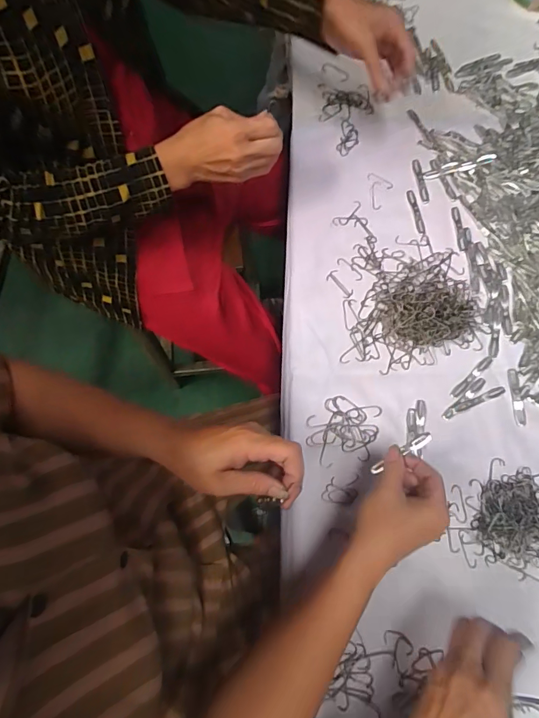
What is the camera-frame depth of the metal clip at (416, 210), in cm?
56.3
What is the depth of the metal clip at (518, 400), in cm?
49.4
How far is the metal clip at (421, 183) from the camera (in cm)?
57.6
